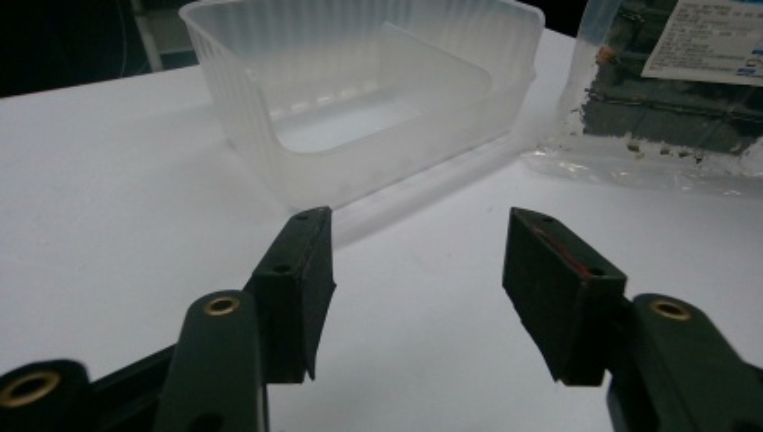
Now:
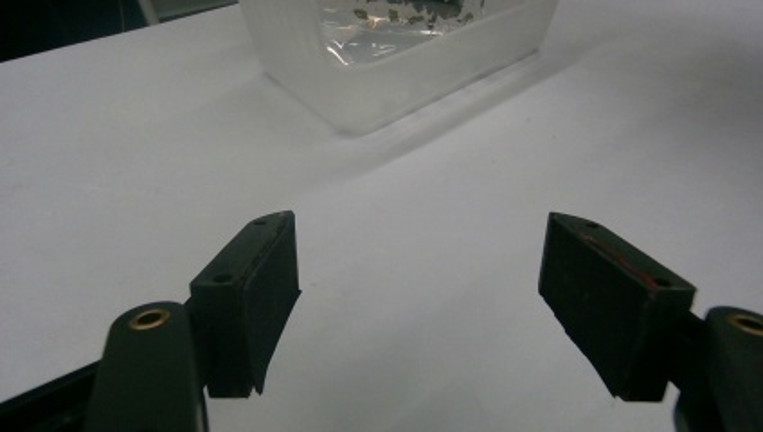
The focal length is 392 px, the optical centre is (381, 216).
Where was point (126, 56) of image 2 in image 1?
[91, 110]
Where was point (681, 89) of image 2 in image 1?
[647, 183]
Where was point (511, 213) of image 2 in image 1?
[461, 318]
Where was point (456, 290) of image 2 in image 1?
[387, 413]
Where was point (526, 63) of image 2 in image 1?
[495, 145]
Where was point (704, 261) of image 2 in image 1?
hidden
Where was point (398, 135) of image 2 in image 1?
[354, 218]
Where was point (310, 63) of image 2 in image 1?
[263, 144]
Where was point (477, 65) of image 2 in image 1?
[443, 148]
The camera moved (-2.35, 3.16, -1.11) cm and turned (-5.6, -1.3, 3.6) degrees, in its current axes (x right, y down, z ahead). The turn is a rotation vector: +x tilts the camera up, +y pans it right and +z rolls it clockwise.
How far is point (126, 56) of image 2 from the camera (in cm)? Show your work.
In image 1: (91, 110)
Lens distortion: small
Corrected for the turn = (91, 110) rotated by (5.6, 1.3, -3.6) degrees = (89, 89)
Disparity in x = 89 − 126 = -37 px
Pixels from centre = 89 − 381 = -292 px
Depth = (focal length × move right − pixels from centre × move ahead) / disparity = (392 × (-2.35) − (-292) × (-1.11)) / (-37) = (-921.2 − 324.12) / (-37) = -1245.32 / (-37) = 33.7 cm
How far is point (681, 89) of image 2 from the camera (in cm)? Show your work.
In image 1: (647, 183)
Lens distortion: small
Corrected for the turn = (647, 183) rotated by (5.6, 1.3, -3.6) degrees = (661, 126)
Disparity in y = 126 − 89 = 37 px
Pixels from centre = 126 − 216 = -90 px
Depth = (focal length × move down − pixels from centre × move ahead) / disparity = (392 × 3.16 − (-90) × (-1.11)) / 37 = (1238.72 − 99.9) / 37 = 1138.82 / 37 = 30.8 cm
